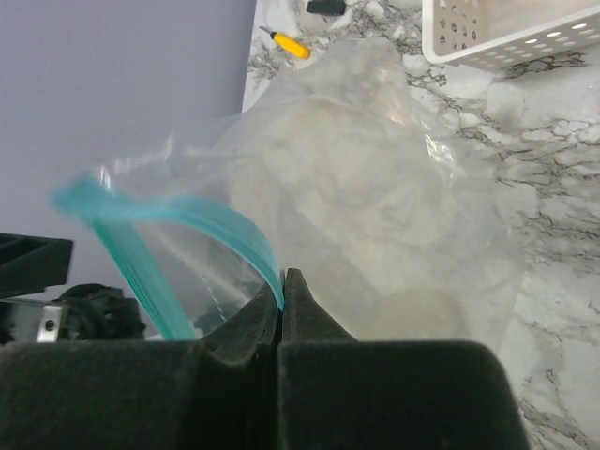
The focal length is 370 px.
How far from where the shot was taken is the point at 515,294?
342mm

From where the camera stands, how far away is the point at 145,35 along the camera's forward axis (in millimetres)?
627

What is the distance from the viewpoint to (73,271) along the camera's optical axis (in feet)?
2.289

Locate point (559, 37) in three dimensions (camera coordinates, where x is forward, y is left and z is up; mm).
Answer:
(261, -184, 136)

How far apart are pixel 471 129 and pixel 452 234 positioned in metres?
0.107

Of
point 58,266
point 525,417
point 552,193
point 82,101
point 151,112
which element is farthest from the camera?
point 151,112

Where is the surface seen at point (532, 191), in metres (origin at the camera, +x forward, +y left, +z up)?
(0.326, -0.205, 0.031)

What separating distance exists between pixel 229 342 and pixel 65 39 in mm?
684

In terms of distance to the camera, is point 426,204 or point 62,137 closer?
point 426,204

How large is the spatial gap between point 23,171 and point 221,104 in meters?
0.364

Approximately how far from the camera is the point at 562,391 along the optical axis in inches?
12.45

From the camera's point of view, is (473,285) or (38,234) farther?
(38,234)

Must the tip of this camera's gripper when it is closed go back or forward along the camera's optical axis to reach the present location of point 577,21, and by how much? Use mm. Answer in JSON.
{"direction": "forward", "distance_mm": 81}

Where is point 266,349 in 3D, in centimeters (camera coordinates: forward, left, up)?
(7.2, 0.7, -2.4)

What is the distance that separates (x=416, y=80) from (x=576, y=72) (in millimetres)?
154

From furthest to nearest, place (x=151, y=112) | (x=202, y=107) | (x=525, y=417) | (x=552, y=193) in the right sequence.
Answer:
1. (x=202, y=107)
2. (x=151, y=112)
3. (x=525, y=417)
4. (x=552, y=193)

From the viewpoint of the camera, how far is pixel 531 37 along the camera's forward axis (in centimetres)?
25.4

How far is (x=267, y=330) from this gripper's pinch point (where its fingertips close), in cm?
6.4

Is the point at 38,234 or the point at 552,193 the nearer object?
the point at 552,193

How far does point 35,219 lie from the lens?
63.3 cm

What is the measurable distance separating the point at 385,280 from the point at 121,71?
568mm

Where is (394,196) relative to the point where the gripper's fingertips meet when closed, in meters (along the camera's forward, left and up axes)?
(0.227, -0.100, 0.051)

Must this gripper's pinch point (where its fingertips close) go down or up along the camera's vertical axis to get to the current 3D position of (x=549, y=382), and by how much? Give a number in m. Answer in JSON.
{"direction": "down", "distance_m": 0.119}

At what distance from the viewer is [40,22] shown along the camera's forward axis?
1.788 feet

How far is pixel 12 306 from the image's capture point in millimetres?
194

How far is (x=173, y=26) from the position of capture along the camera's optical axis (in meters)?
0.646

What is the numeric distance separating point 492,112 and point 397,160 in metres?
0.098
